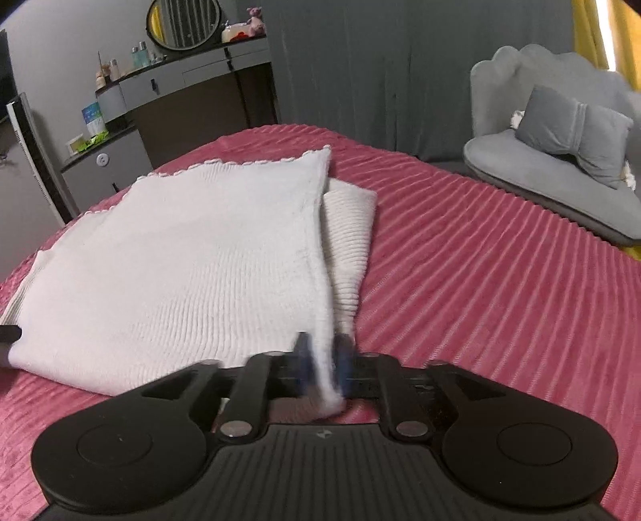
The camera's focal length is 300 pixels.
what is distance of the sweater @ (180, 261) to the camera
Answer in cm. Roughly is fine.
18
Estimate the camera's range to point (426, 254). Answer in cm. Roughly is fine.
21
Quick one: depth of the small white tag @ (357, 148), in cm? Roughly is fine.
No small white tag in this image.
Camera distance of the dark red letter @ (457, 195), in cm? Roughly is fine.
Not found.
Quick one: depth of point (409, 332), in cm? Roughly is fine.
16
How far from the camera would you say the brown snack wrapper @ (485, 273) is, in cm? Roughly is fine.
Not in the image.
